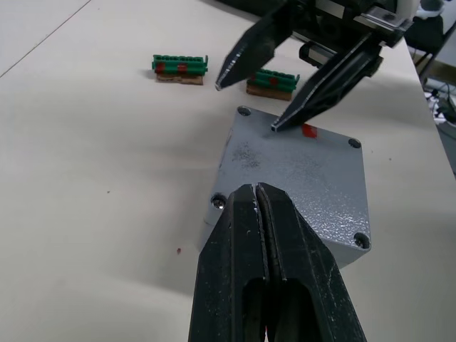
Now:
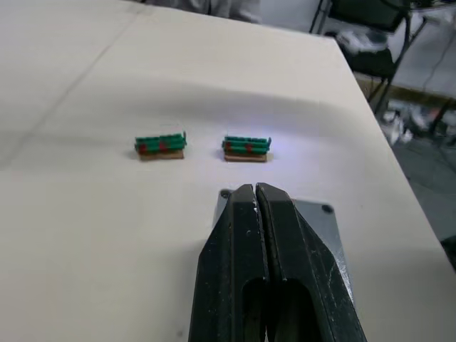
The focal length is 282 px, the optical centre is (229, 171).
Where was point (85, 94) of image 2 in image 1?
[105, 8]
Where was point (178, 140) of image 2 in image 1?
[199, 65]
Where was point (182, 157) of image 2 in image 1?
[201, 83]
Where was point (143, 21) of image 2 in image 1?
out of view
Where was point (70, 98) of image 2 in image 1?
[88, 10]
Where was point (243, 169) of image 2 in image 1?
[264, 105]
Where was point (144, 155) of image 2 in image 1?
[161, 76]
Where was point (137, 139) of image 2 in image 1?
[155, 56]
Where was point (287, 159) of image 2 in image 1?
hidden
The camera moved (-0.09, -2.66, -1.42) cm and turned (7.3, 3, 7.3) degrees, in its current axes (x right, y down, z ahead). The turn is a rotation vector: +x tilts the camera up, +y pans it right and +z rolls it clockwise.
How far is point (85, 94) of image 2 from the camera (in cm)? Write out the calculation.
In image 1: (105, 8)
Lens distortion: small
Corrected for the turn = (105, 8) rotated by (-7.3, -3, -7.3) degrees = (78, 66)
Parallax in y = 66 - 94 = -28 px
Pixels from centre = 66 - 171 = -105 px
Depth = (focal length * move down - pixels from centre * move ahead) / parallax = (282 * (-2.66) - (-105) * (-1.42)) / (-28) = (-750.12 - 149.1) / (-28) = -899.22 / (-28) = 32.1 cm
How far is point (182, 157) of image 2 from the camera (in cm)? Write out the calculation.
In image 1: (201, 83)
Lens distortion: small
Corrected for the turn = (201, 83) rotated by (-7.3, -3, -7.3) degrees = (179, 126)
Parallax in y = 126 - 157 = -31 px
Pixels from centre = 126 - 171 = -45 px
Depth = (focal length * move down - pixels from centre * move ahead) / parallax = (282 * (-2.66) - (-45) * (-1.42)) / (-31) = (-750.12 - 63.9) / (-31) = -814.02 / (-31) = 26.3 cm
